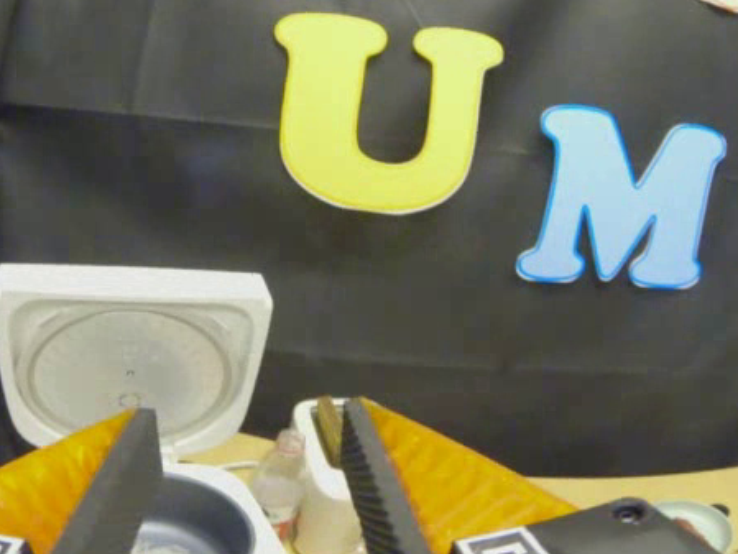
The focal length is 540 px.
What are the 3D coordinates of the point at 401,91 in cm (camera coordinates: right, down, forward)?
(6.4, -34.3, 81.9)

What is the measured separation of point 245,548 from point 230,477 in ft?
0.414

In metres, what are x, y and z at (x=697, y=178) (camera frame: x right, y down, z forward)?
(0.614, -0.159, 0.812)

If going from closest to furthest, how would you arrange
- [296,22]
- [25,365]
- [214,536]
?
[25,365]
[214,536]
[296,22]

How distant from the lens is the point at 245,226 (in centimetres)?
87.6

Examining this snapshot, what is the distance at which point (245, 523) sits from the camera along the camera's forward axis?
49.4cm

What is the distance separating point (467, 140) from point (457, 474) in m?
0.773

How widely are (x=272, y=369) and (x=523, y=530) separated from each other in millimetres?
890

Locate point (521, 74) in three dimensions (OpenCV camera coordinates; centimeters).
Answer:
(27.4, -36.7, 80.2)

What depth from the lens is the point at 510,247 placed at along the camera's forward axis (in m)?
0.875

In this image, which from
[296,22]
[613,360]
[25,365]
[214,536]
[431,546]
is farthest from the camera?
[613,360]

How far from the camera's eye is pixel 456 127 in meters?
0.813

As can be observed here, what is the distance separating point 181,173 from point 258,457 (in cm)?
59.2

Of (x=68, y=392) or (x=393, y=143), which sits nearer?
(x=68, y=392)

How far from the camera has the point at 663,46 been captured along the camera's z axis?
76.1 centimetres

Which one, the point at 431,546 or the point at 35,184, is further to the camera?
the point at 35,184

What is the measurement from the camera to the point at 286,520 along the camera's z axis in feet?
1.927

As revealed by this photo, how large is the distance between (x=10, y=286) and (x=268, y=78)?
616 millimetres

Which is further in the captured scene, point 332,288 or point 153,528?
point 332,288

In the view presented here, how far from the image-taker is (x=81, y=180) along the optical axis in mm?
855

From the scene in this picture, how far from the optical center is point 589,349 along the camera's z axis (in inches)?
36.12

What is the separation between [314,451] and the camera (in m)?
0.632

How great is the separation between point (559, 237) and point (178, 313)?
0.655 m
